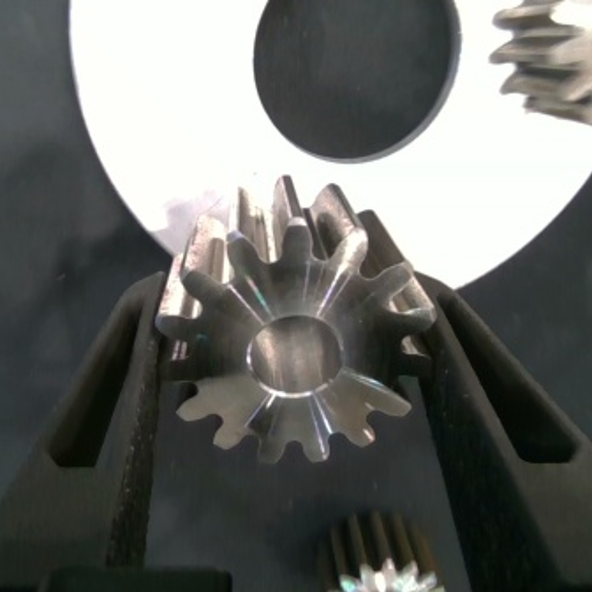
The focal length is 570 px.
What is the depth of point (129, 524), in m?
0.077
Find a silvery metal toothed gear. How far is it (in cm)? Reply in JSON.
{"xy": [291, 318], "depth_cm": 9.9}
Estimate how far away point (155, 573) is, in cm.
6.1
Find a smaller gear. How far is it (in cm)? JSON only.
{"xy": [374, 554], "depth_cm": 20.0}
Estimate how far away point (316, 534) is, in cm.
21.4
